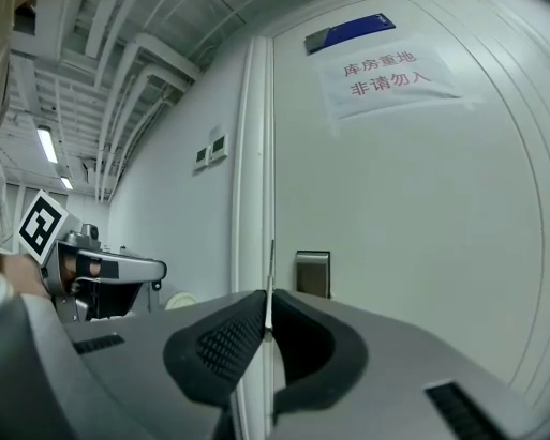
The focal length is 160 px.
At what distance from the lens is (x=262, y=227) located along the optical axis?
1.285ft

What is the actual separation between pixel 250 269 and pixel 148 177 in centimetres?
128.5

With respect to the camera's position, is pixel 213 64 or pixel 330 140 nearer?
pixel 330 140

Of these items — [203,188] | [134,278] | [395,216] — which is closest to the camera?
[134,278]

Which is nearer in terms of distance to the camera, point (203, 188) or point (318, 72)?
point (318, 72)

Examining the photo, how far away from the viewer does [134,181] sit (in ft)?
4.865

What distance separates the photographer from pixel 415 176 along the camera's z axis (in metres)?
0.230

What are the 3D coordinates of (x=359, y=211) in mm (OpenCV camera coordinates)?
(157, -15, 282)

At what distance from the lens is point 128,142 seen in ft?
4.584

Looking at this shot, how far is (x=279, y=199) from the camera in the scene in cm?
38.2

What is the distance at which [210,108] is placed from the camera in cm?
63.4

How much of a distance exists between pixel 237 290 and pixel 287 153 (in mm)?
367

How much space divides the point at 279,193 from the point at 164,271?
11.31 inches

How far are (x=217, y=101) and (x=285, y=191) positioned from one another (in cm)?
61.5

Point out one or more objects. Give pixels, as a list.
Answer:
- door (427, 257)
- white paper sign (390, 77)

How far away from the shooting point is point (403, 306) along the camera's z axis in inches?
8.69

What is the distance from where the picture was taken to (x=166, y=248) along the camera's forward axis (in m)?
0.703

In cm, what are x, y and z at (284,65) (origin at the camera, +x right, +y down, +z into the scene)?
(3.9, -52.7, 41.9)
